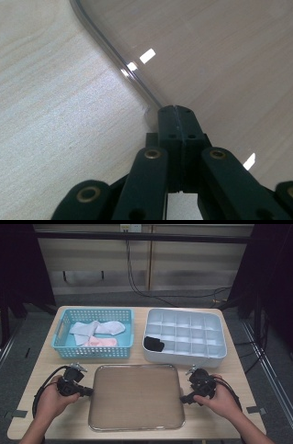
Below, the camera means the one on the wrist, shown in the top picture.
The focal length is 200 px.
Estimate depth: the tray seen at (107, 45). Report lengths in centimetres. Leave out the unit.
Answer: 12.0
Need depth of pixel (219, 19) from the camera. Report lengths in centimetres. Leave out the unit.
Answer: 13.8
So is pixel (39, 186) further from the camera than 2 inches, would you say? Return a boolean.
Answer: True
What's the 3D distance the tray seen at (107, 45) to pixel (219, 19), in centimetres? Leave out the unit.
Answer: 8.1
